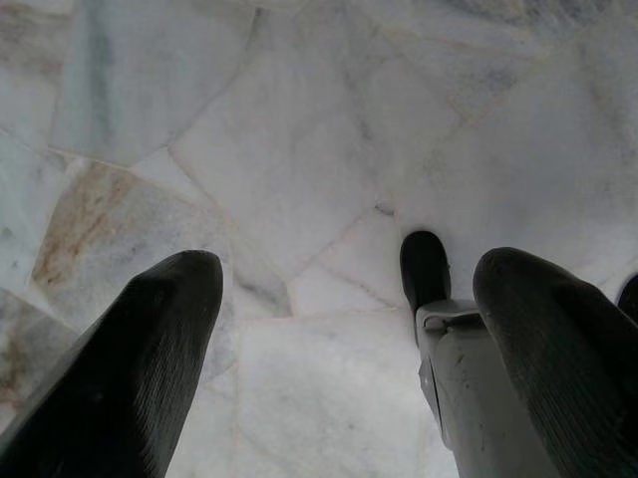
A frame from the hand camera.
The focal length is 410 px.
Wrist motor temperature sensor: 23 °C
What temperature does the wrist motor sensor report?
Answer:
It reports 23 °C.
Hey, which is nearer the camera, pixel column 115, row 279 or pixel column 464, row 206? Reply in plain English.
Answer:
I'd say pixel column 464, row 206.
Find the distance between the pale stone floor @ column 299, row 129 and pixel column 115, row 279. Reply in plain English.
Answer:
That's roughly 43.8 cm.
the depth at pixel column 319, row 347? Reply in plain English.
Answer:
I'd estimate 68.9 cm.
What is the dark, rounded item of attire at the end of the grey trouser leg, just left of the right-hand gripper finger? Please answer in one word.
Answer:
Shoe
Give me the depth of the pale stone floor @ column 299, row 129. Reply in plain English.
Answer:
67.3 cm or so.
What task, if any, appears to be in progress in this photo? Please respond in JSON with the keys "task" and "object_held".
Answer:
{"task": "no clear manipulation task; the open gripper is pointed downward", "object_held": null}
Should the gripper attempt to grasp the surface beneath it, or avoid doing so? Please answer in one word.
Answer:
Avoid
